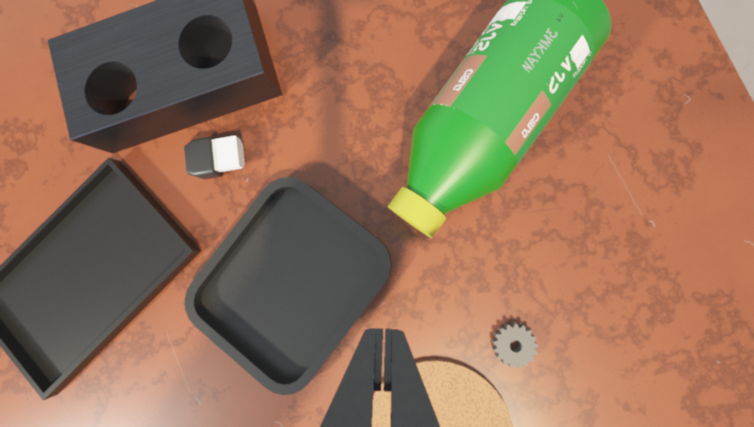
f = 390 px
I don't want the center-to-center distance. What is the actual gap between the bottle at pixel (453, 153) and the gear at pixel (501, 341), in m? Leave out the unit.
0.069
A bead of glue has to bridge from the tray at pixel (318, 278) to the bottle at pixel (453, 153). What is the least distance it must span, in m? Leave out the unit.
0.019
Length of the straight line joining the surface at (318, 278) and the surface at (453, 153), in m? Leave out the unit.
0.115
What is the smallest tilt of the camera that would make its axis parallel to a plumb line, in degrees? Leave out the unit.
7
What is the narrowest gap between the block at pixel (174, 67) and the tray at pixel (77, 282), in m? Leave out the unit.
0.007
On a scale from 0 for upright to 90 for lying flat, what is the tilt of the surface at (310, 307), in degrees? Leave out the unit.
90
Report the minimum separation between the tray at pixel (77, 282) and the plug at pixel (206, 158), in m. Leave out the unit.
0.031
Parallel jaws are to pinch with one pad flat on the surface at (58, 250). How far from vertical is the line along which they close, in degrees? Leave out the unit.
0
